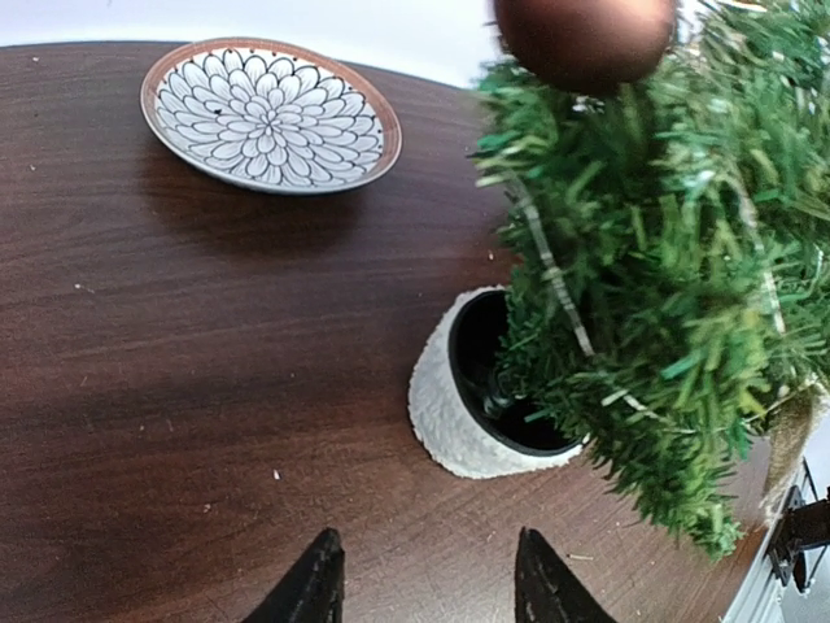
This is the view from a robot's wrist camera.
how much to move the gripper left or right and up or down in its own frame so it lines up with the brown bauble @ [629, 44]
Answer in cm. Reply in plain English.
To line the gripper up with the brown bauble @ [629, 44] in its own frame, it should move 4.0 cm right and 11.0 cm up.
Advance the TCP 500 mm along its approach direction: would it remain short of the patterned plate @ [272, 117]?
No.
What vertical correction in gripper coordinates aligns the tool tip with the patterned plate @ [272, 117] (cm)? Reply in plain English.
The gripper's vertical error to the patterned plate @ [272, 117], expressed in its own frame, is 11.1 cm up.
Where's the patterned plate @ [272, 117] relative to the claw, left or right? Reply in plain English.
In the photo, the patterned plate @ [272, 117] is found to the left of the gripper.
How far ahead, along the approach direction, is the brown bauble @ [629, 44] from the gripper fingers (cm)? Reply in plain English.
Moving straight along its axis, the tool tip reaches the level of the brown bauble @ [629, 44] after 2.6 cm.
